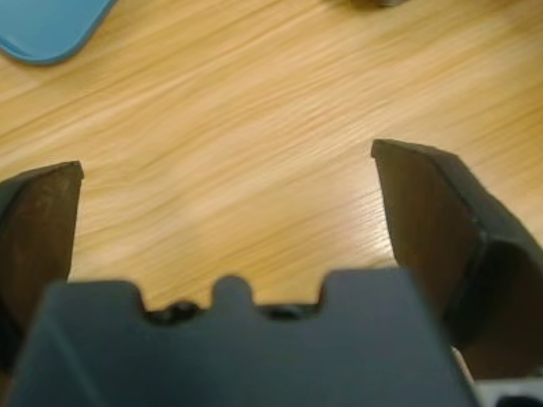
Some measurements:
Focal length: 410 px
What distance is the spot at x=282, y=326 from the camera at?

53 mm

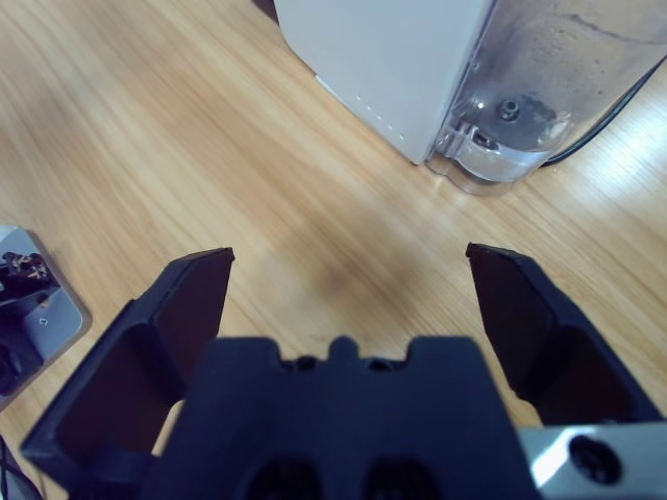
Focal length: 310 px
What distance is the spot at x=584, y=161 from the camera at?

251 mm

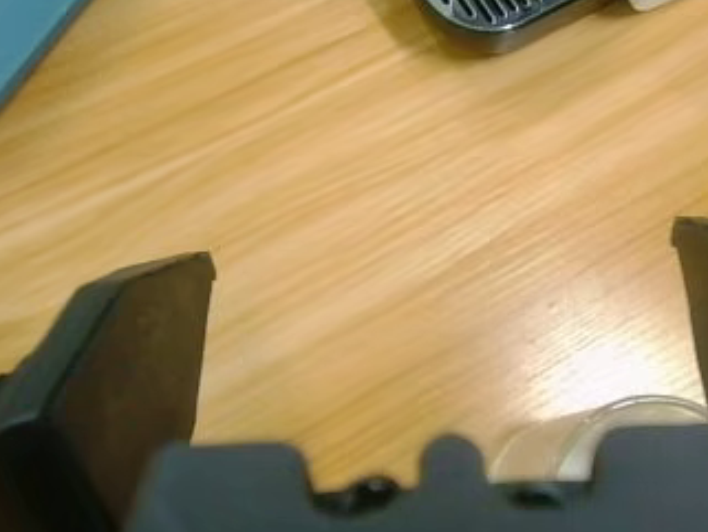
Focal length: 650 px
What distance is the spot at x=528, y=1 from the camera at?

277 mm

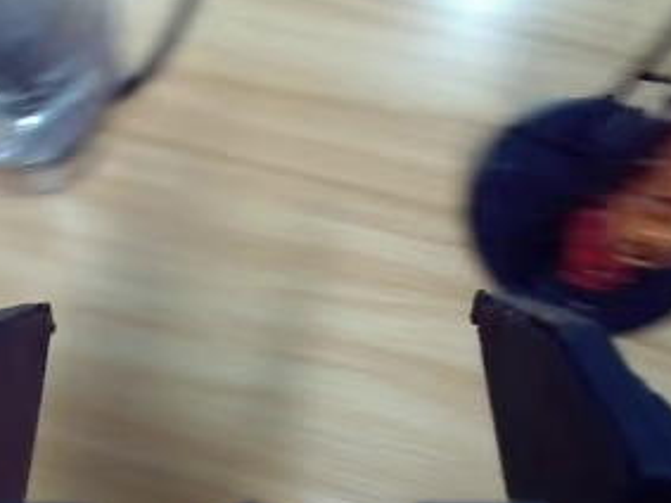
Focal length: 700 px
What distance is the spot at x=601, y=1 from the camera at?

375 mm

